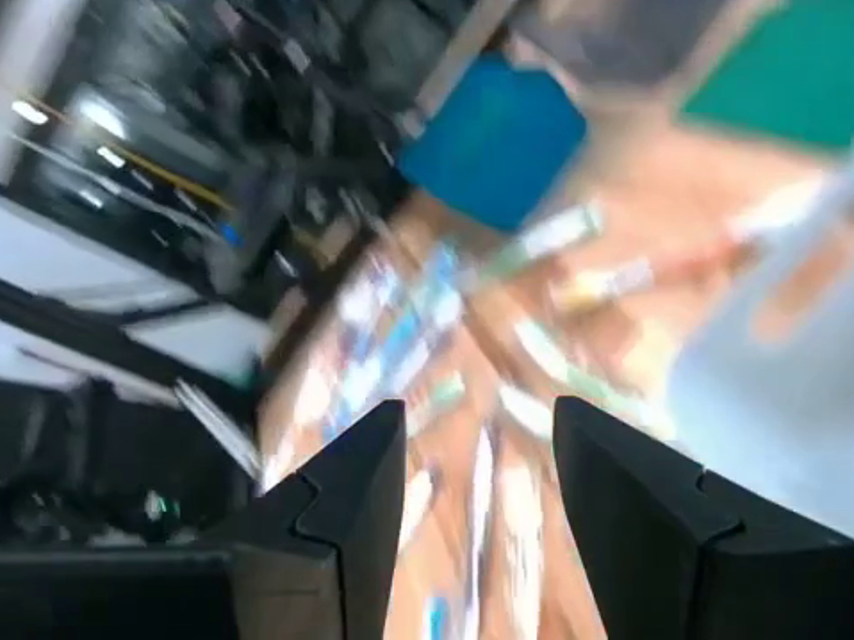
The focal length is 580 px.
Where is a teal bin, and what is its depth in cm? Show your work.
Position in the image: (487, 157)
Opposite edges: (449, 204), (551, 76)
Apparent size = √((551 - 449)² + (204 - 76)²) = 164 px
Actual size ≈ 12.1 cm
Depth = focal length · actual size / apparent size = 580 · 12.1 / 164 = 42.8 cm
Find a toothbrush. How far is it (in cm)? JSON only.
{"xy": [523, 517], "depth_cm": 32.1}
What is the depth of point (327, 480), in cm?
7.1
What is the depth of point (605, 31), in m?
0.371
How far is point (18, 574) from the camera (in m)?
0.034
